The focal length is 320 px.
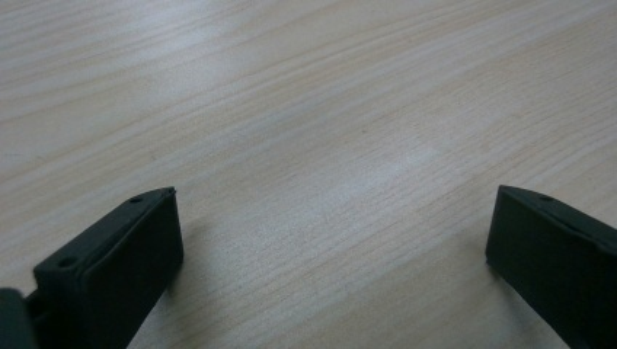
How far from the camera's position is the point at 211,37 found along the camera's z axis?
0.14 metres

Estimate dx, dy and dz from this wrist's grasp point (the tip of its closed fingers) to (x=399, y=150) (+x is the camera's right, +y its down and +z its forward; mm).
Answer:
(24, -17, 5)

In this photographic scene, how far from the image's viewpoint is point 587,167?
4.57 inches

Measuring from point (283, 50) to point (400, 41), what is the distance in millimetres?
54

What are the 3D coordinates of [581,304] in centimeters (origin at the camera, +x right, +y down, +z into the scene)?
(5.3, 2.5, 6.1)

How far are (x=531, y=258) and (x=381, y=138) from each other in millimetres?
63

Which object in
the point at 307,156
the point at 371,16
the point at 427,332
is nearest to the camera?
the point at 427,332

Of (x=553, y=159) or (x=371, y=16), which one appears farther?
(x=371, y=16)

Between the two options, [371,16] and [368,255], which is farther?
[371,16]

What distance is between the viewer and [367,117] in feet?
0.41

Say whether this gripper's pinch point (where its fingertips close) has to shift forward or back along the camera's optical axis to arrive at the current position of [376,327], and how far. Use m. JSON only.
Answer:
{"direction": "back", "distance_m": 0.021}

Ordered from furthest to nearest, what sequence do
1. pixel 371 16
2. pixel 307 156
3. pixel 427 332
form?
pixel 371 16 → pixel 307 156 → pixel 427 332

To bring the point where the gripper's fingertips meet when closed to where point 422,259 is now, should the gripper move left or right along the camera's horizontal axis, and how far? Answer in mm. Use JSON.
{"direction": "right", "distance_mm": 27}

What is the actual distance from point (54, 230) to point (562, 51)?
21.6cm

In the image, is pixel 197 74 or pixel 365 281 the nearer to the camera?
pixel 365 281

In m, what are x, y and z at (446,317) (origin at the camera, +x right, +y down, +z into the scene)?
(0.041, 0.043, 0.093)

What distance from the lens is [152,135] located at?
0.12m

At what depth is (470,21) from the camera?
0.15m

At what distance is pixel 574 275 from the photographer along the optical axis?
0.06 metres

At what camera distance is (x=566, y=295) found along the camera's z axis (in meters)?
0.06

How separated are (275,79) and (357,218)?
6.8 centimetres

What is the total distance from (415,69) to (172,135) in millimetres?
104

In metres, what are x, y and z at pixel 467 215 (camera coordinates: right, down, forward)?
(0.054, 0.014, 0.107)

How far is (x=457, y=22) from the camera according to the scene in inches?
5.87

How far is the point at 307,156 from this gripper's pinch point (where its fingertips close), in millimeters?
18

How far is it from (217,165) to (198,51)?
0.06 meters

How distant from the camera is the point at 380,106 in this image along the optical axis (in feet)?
0.42
